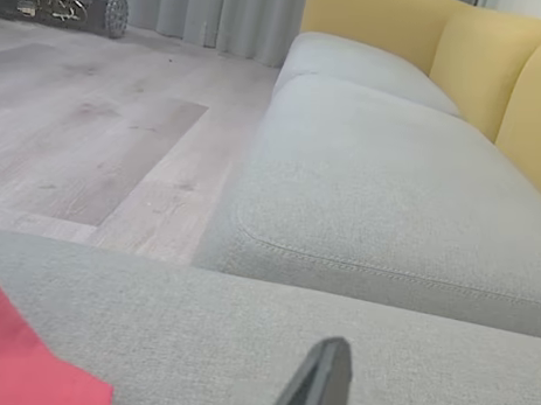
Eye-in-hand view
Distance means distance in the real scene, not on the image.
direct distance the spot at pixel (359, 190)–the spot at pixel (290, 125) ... 30.1 cm
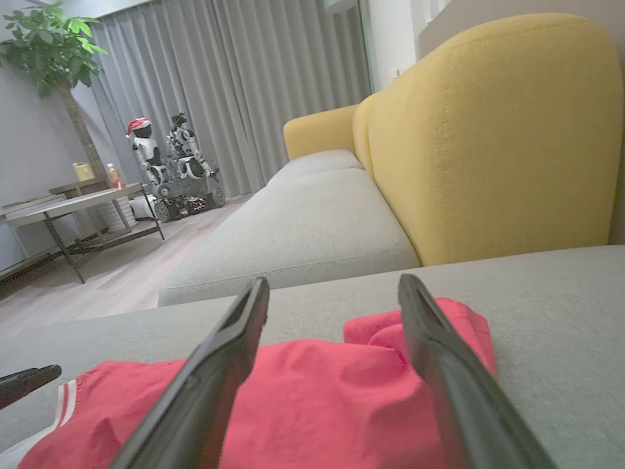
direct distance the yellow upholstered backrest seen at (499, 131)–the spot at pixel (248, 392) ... 48.7 cm
